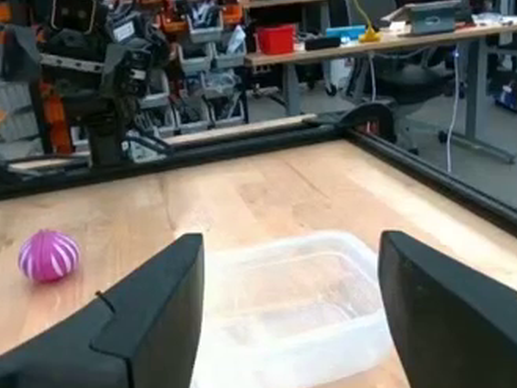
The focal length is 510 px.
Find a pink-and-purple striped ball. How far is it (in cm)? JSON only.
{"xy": [47, 255], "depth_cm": 47.5}
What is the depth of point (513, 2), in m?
3.525
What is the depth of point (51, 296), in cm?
46.2
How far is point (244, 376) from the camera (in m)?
0.302
